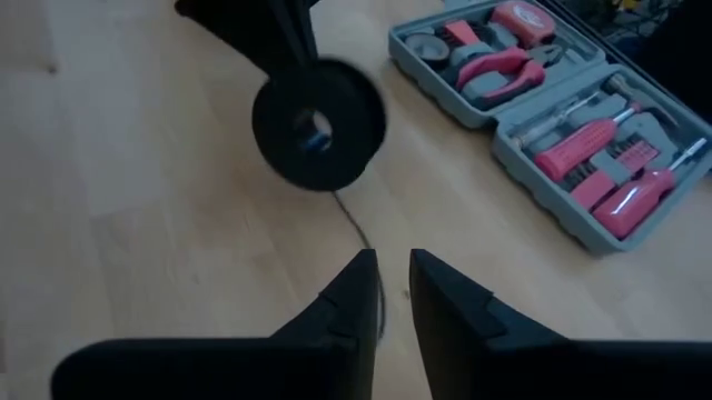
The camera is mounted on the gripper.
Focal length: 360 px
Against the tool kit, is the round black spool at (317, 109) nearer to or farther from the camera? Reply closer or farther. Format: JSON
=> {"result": "closer"}
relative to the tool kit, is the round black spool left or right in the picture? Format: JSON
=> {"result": "left"}
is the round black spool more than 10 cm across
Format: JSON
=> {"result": false}
